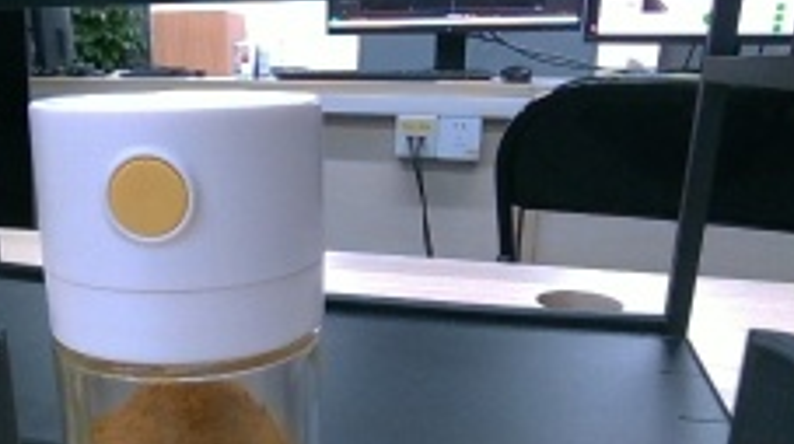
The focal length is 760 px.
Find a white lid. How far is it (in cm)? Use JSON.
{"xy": [180, 173], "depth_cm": 13.2}
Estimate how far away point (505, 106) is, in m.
1.508
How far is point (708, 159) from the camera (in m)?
0.337
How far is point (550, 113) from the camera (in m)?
0.946
